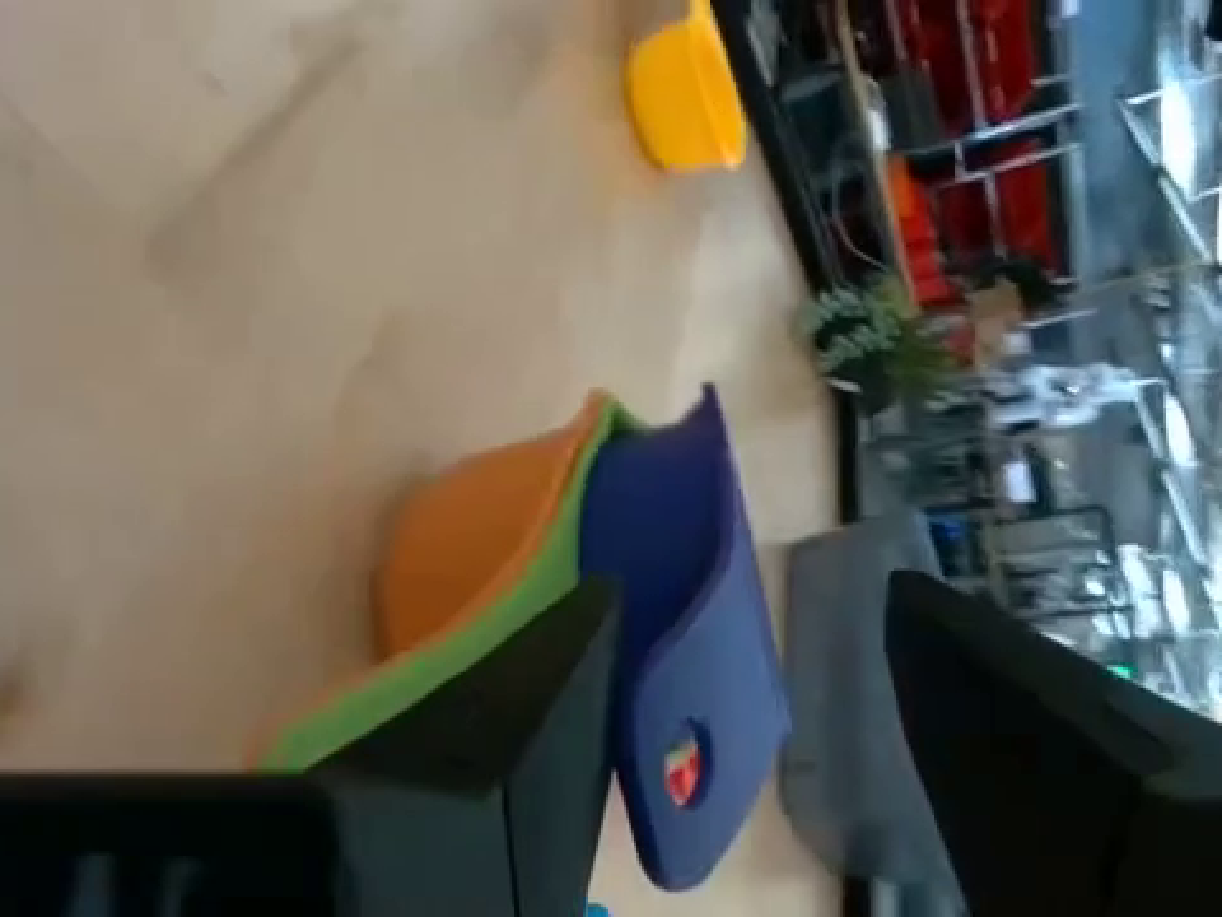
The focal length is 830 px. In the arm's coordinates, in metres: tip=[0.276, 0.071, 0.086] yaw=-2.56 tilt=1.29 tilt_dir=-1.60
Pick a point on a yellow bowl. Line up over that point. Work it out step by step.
Yellow bowl: pixel (678, 72)
Going straight down, the gripper lands at: (250, 690)
Offset right in the image ≈ 0.111 m
Offset up in the image ≈ 0.312 m
Image right, in the arm's axes = (cos(yaw), sin(yaw)) = (cos(-2.56), sin(-2.56)) = (-0.836, -0.549)
Image up, in the arm's axes = (-sin(yaw), cos(yaw)) = (0.549, -0.836)
Move = offset right × image right + offset up × image up = 0.111 × (-0.836, -0.549) + 0.312 × (0.549, -0.836) = (0.078, -0.322) m
Target = tip + move = (0.276, 0.071) + (0.078, -0.322) = (0.354, -0.251) m
Distance to move = √(0.078² + (-0.322)²) = 0.331 m
Lined up to begin with (within 0.02 m)? 0.331 ≥ 0.02, so no
